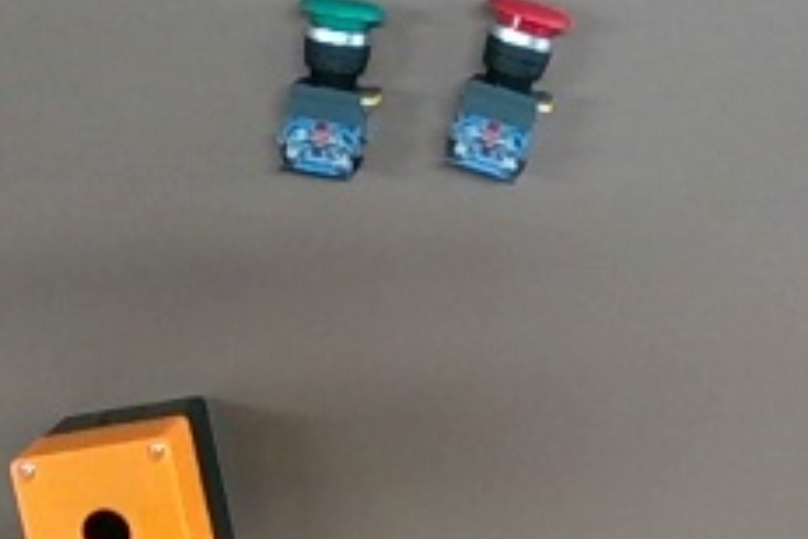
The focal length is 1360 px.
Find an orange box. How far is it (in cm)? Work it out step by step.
Location: (120, 488)
Edge pixels: (25, 533), (221, 494)
Apparent size = sqrt((221 - 25)^2 + (533 - 494)^2) = 200 px
Actual size: about 8.6 cm
Distance = focal length * actual size / apparent size = 1360 * 8.6 / 200 = 58.5 cm
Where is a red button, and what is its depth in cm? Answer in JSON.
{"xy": [526, 15], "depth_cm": 59.5}
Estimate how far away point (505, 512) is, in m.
0.65
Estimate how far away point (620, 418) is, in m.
0.64
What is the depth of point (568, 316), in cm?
63.8
